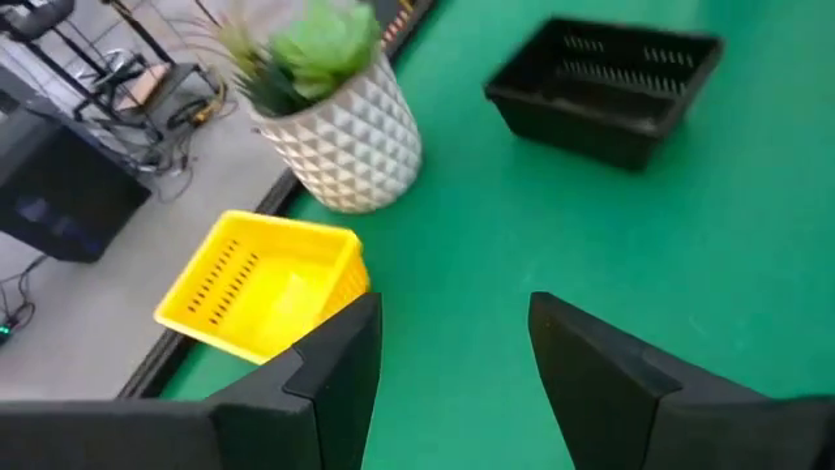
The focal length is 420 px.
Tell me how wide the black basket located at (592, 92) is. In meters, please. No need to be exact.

For the black basket located at (592, 92), the width is 0.16 metres.

